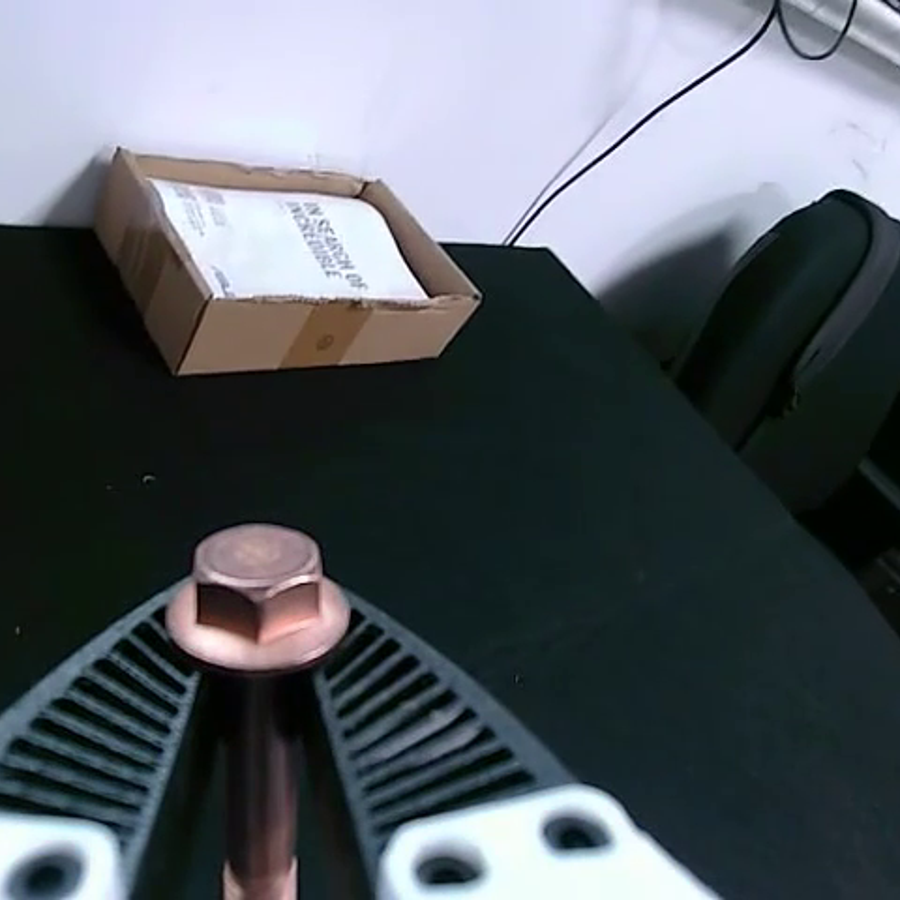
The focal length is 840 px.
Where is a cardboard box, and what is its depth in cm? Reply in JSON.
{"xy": [203, 332], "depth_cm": 40.0}
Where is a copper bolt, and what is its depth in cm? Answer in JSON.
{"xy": [257, 617], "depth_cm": 10.2}
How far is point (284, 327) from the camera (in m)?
0.429
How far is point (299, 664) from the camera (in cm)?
10.1
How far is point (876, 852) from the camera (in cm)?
39.6
